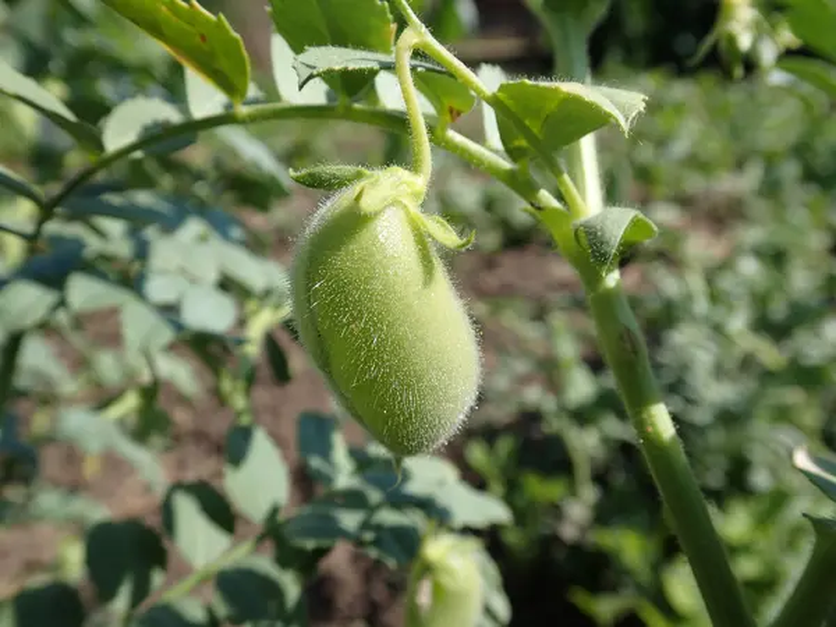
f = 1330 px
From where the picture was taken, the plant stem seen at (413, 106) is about 4.3 inches away.
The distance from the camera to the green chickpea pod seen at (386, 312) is 4.7 inches.
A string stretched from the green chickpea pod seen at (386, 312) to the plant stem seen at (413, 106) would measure 0.8 inches.
